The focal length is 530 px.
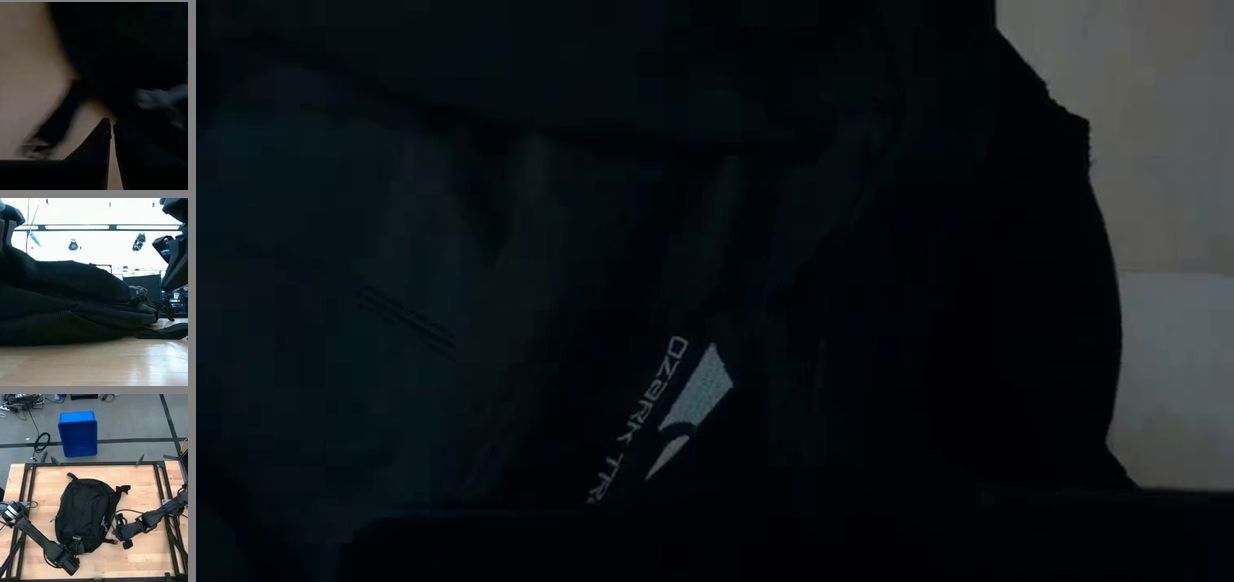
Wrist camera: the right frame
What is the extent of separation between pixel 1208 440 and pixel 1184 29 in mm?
106

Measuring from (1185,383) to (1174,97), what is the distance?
2.92 inches

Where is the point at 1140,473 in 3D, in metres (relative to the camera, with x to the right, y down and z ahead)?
(0.102, 0.043, 0.126)

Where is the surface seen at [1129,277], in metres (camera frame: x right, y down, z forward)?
(0.105, -0.005, 0.133)

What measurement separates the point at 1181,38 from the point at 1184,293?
0.068 m

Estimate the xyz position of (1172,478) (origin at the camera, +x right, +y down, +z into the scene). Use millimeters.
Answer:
(107, 43, 123)

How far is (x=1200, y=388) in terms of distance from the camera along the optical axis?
124 millimetres

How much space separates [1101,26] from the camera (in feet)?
0.476

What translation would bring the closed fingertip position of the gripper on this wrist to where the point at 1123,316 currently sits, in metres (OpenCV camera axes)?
(0.093, -0.014, 0.023)

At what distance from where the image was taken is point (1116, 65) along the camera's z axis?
0.142 metres

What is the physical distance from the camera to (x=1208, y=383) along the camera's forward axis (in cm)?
12.3

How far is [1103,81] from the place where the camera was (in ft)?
0.469

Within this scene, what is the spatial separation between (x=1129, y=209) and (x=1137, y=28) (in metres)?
0.051

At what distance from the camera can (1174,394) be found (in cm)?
12.6

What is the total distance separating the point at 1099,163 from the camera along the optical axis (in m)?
0.140

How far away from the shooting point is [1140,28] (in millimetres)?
141

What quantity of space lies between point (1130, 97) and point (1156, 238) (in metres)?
0.039

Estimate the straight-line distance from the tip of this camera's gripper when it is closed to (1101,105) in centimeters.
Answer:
12.3

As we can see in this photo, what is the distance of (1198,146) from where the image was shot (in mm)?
132
